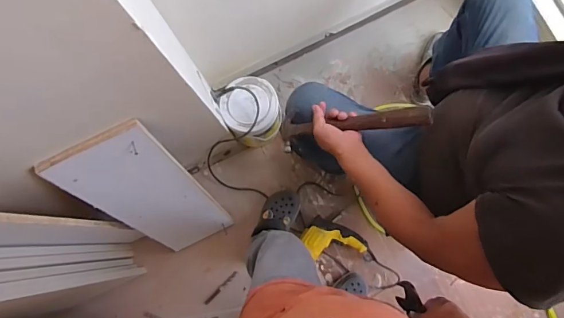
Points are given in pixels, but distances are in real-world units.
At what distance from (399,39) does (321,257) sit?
787 millimetres

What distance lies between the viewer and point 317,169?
4.569 feet

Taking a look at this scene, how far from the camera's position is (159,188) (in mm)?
1006

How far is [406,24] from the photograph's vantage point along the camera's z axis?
140.4 cm

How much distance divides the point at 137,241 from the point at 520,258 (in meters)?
1.150

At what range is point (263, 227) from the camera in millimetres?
1309

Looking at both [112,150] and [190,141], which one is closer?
[112,150]

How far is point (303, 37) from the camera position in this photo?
4.176 ft

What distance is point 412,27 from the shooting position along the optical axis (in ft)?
4.610

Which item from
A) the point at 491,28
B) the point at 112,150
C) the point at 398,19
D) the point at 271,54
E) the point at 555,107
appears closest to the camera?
the point at 555,107

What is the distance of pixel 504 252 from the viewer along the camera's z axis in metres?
0.518

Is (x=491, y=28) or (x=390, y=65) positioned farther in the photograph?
(x=390, y=65)

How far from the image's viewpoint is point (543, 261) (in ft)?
1.595

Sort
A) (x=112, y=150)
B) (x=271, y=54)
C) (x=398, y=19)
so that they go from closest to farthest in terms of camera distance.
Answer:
(x=112, y=150) → (x=271, y=54) → (x=398, y=19)

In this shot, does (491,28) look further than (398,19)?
No

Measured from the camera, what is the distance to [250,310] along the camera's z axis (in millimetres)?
665

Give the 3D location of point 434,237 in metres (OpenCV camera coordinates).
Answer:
(0.255, 0.132, 0.687)

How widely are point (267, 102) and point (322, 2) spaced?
316mm

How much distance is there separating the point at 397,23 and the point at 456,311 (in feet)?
3.441

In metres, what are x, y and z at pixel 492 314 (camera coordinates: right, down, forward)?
(0.681, 0.505, 1.331)

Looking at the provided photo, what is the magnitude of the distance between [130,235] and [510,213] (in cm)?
104.7

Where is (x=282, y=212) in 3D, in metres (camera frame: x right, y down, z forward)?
(0.003, 0.169, 1.310)

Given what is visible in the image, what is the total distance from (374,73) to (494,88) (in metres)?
0.742
